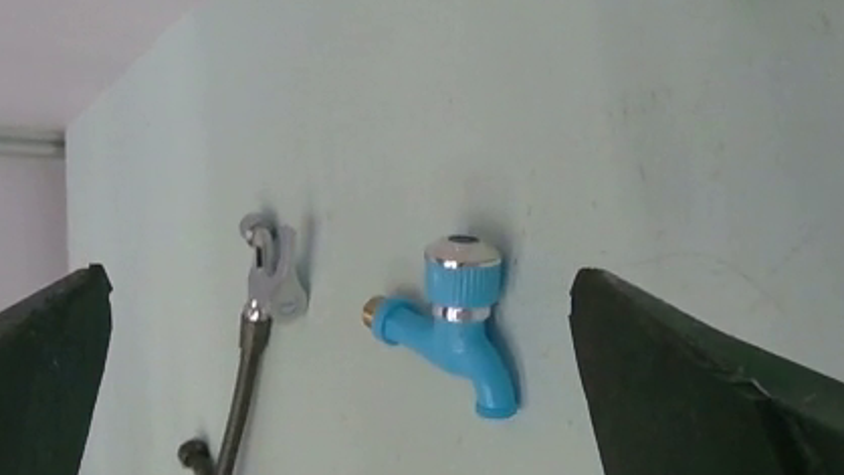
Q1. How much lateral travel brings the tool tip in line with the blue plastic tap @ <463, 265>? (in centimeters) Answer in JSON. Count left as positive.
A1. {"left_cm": -6}

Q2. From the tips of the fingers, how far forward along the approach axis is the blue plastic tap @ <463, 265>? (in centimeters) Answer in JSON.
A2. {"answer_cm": 13}

